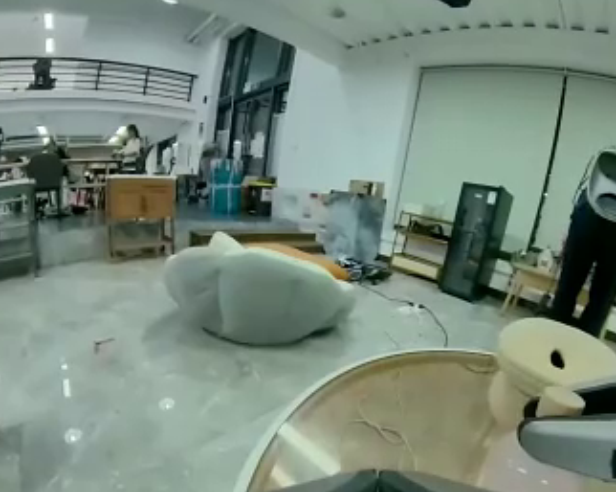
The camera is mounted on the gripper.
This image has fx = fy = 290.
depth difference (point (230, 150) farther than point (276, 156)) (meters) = 1.34
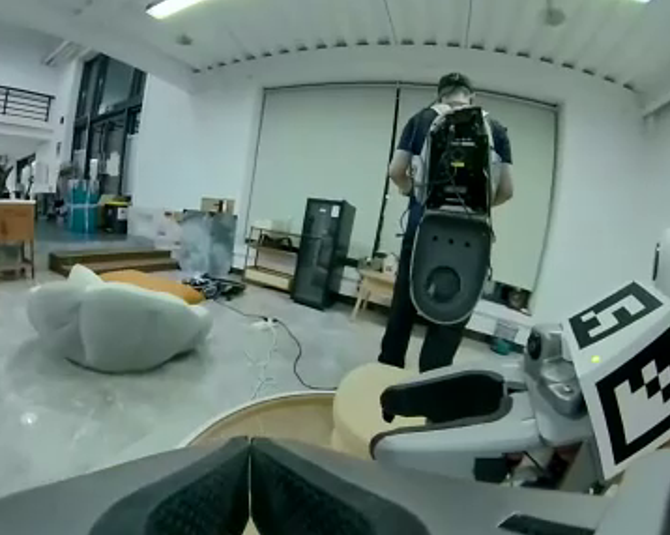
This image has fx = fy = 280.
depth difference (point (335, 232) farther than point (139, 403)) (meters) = 1.92
